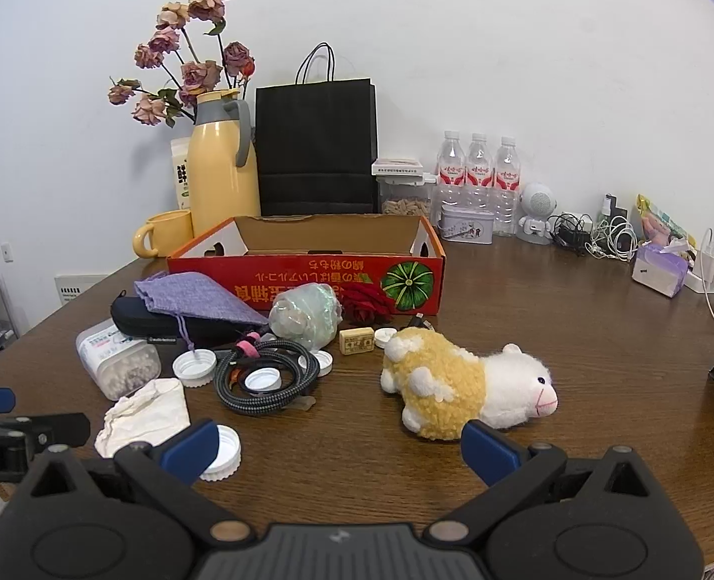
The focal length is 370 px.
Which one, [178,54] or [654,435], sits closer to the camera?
[654,435]

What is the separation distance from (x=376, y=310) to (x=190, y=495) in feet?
1.074

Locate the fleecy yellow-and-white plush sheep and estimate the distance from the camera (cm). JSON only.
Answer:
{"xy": [466, 384], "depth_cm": 22.2}

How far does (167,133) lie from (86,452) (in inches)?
35.57

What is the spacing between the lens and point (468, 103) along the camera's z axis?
0.737 m

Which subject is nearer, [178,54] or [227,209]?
[227,209]

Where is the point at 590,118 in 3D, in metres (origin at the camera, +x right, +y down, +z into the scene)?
(0.551, -0.424, 0.687)

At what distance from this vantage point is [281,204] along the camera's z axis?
78.0cm

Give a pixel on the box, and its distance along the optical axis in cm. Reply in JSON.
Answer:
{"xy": [306, 269], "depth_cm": 40.5}

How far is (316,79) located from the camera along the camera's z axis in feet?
2.509

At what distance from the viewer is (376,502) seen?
197 mm

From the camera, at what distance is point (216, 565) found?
4.1 cm

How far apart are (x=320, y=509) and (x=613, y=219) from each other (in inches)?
33.70

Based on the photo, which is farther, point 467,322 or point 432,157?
point 432,157

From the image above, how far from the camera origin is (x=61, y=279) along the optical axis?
1.103m

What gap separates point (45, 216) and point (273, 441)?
1.399m

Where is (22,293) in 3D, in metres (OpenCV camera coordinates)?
(-1.514, -0.043, 1.182)

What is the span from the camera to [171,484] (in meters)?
0.063

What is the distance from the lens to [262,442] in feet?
0.793
